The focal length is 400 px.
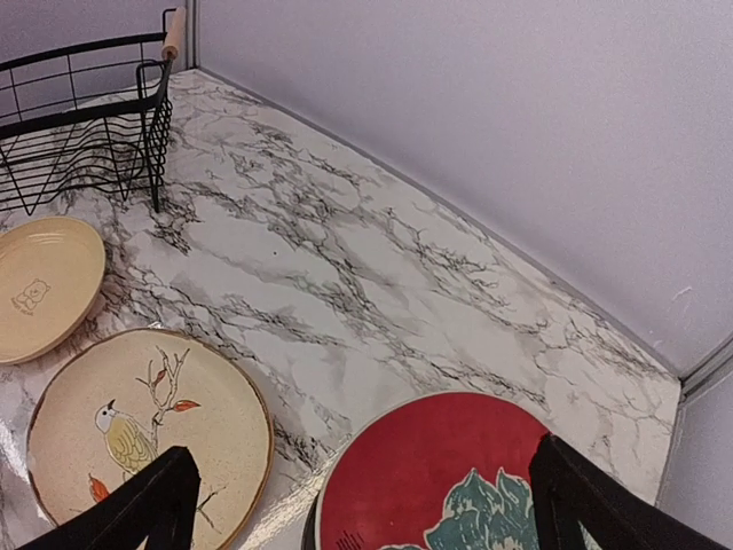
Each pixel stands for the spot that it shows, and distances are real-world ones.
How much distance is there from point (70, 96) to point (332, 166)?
0.646m

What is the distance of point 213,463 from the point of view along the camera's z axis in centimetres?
25.6

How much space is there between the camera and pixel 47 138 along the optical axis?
1.736ft

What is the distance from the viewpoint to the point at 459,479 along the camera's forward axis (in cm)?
26.5

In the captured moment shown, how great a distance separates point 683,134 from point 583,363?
0.936ft

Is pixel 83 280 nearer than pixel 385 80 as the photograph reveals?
Yes

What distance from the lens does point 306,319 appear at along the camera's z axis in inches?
14.77

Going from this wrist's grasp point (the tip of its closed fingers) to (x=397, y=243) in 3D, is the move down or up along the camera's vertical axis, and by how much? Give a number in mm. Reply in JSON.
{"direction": "up", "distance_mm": 85}

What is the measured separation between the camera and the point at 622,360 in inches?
15.83

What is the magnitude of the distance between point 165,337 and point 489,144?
44.8cm

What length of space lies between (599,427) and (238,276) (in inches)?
16.15

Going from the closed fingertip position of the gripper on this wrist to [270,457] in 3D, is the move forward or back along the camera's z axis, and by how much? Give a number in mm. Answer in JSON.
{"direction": "forward", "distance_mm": 161}

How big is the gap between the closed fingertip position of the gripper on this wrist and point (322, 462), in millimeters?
215

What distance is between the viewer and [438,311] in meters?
0.410

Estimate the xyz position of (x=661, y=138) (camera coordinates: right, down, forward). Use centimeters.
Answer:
(34.0, -15.0, 33.3)

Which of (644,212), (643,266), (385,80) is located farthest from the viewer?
(385,80)

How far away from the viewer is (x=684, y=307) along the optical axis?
1.270ft

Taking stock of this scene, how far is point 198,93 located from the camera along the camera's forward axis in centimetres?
69.8

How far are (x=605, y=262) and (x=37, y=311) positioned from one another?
66.9 centimetres

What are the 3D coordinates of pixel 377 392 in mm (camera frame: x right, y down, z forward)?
(17, 105, 335)

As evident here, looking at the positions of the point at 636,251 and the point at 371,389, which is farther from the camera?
the point at 636,251

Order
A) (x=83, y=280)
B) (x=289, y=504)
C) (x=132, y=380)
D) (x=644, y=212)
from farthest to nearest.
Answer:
(x=644, y=212) > (x=83, y=280) > (x=132, y=380) > (x=289, y=504)

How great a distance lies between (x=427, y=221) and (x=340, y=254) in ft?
0.460

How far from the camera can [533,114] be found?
43.1 cm

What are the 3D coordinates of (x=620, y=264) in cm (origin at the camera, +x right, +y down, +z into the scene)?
(34.0, -1.0, 43.4)

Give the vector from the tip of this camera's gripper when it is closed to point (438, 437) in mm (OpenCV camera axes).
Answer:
(59, 75, 186)

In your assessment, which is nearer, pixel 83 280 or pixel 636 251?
pixel 83 280
